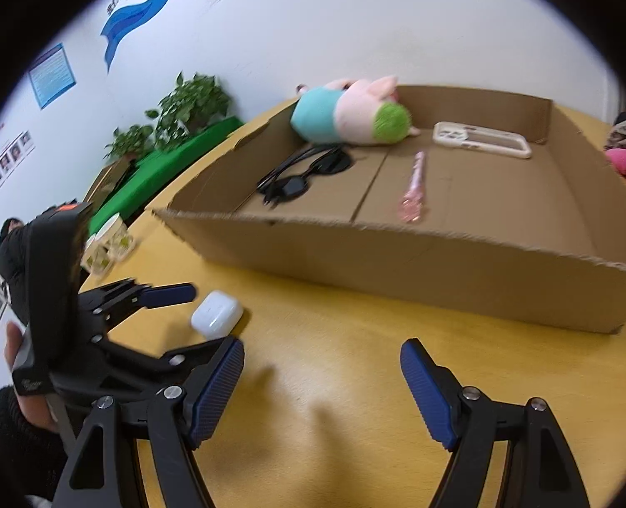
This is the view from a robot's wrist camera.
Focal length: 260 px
Straight-line distance, the surface at 296,102 to the surface at 364,96: 15.8 centimetres.
Looking through the camera, the surface at 365,311 is about 18.3 centimetres away.
As the crow flies, the surface at 254,295 to the surface at 365,311 is 10.5 centimetres.
Looking through the camera, the surface at 159,122 is about 99.0 centimetres away.
Of the surface at 364,96 and the surface at 410,453, the more remote from the camera is the surface at 364,96.
